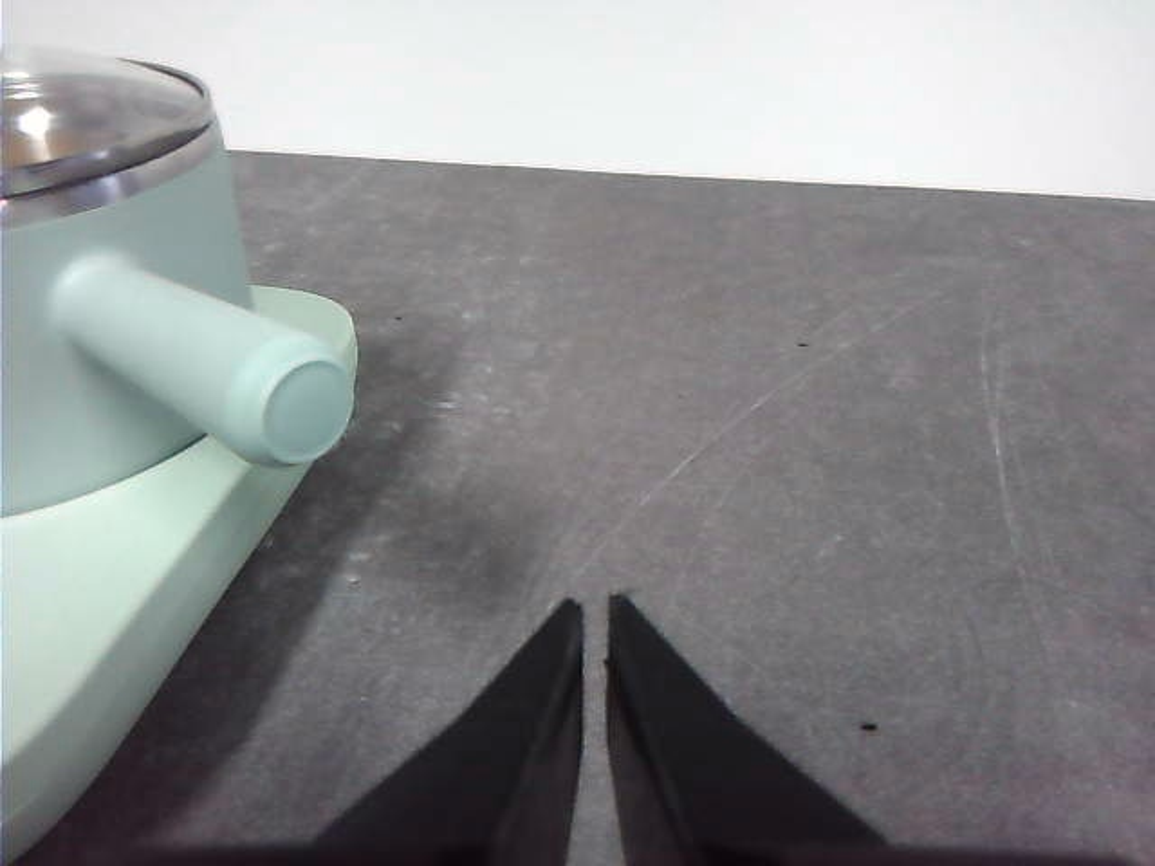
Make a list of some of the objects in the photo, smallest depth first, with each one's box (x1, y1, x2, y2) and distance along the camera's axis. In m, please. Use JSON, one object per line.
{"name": "mint green cooking pot", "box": [0, 47, 352, 516], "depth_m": 0.200}
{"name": "mint green tray", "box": [0, 287, 357, 862], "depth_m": 0.206}

